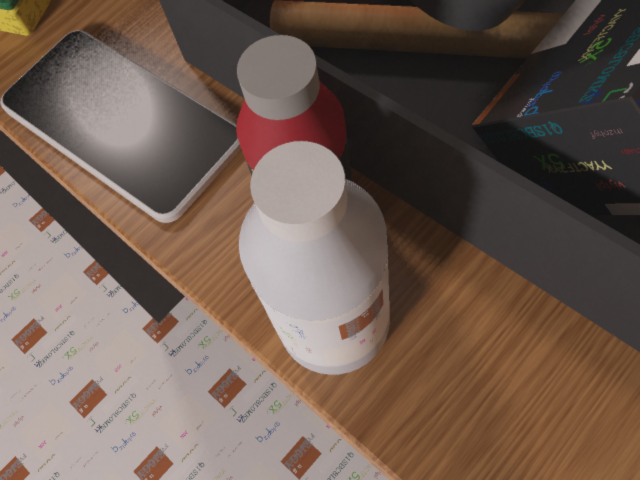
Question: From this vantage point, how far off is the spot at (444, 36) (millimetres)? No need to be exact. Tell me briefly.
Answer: 378 mm or so.

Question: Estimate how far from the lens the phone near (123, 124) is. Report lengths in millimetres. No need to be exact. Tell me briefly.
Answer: 394 mm, roughly.

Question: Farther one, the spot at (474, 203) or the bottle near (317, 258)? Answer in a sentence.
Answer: I think the spot at (474, 203).

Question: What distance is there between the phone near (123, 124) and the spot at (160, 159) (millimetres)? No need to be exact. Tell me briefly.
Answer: About 35 mm, straight-line.

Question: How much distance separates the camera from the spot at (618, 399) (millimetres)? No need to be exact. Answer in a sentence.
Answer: That's 311 mm.

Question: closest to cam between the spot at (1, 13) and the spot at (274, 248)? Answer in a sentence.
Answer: The spot at (274, 248) is nearer the lens.

